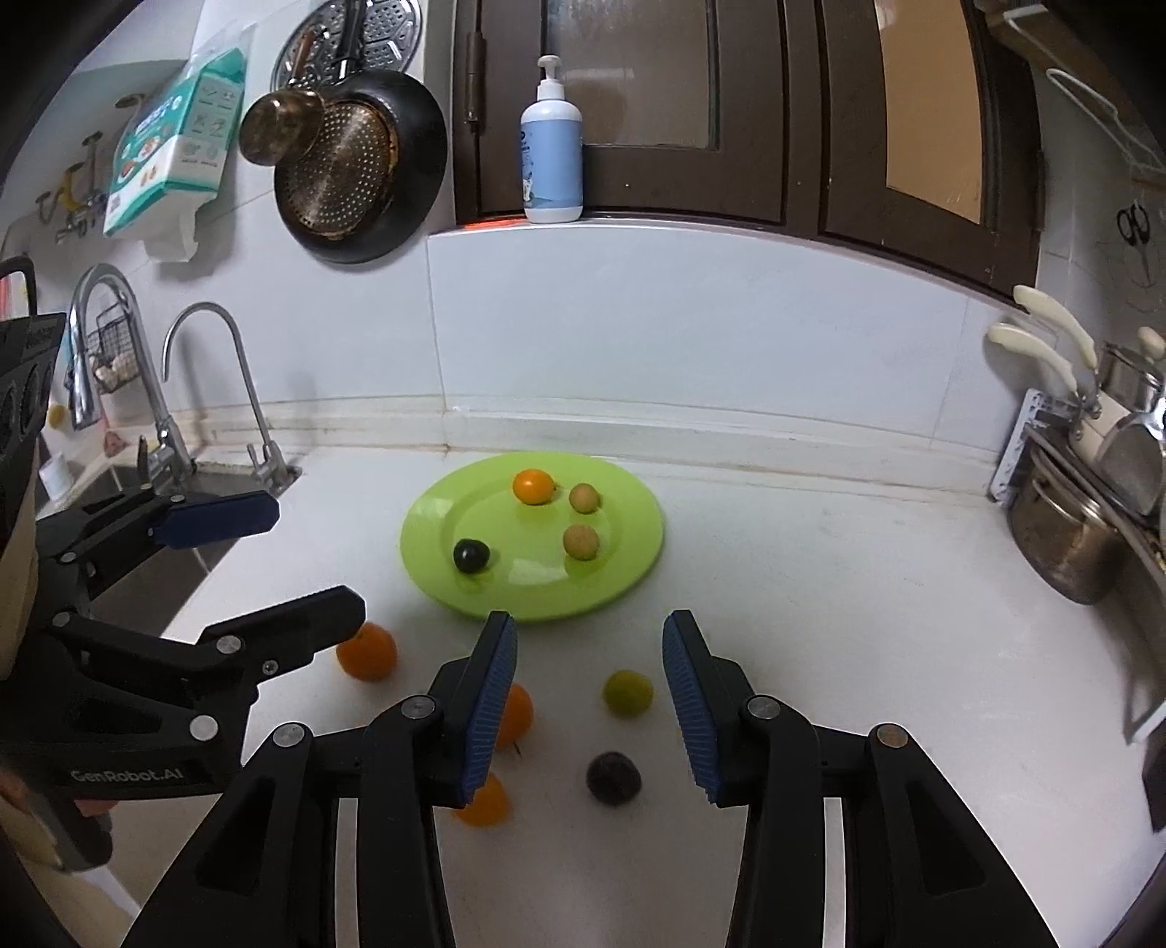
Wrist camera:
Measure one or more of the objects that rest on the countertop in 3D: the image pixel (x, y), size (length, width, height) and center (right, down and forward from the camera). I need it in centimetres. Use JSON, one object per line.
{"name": "green round fruit", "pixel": [627, 693], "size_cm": [2.6, 2.2, 2.4], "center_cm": [2.6, 13.1, 24.0]}

